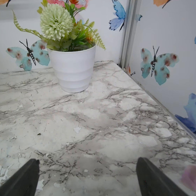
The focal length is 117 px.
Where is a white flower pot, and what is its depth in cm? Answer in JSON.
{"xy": [72, 67], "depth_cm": 28.1}
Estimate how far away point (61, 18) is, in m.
0.225
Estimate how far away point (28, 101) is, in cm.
31.4
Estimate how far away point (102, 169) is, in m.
0.186
